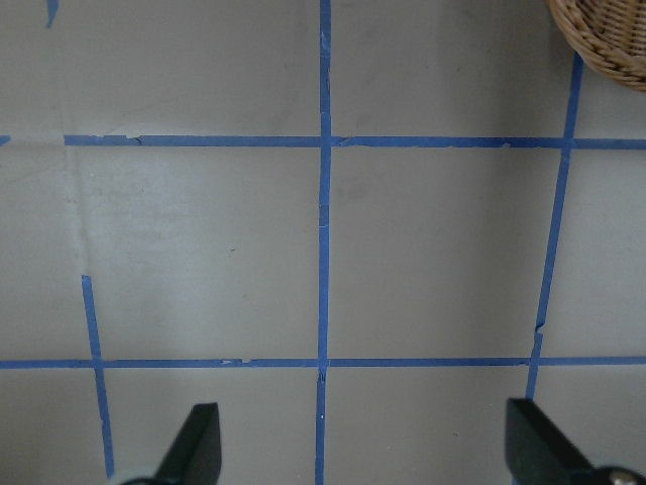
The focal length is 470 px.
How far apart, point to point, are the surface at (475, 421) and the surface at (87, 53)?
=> 22.0 inches
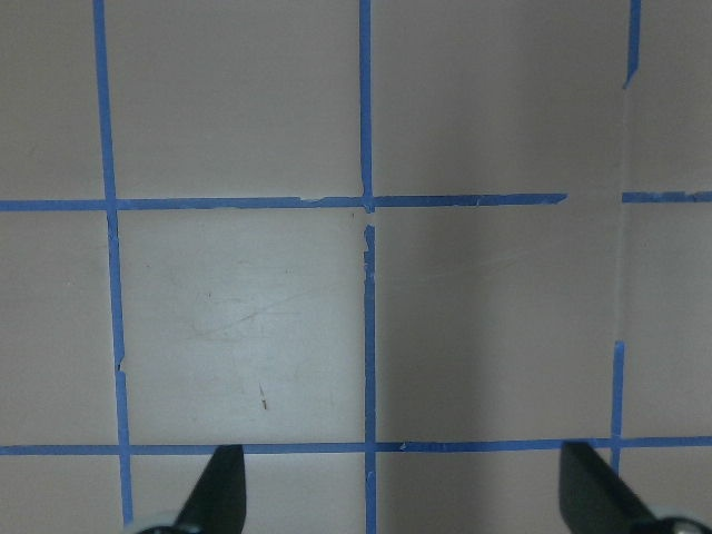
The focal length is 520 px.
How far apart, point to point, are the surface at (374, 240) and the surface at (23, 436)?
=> 15.5 inches
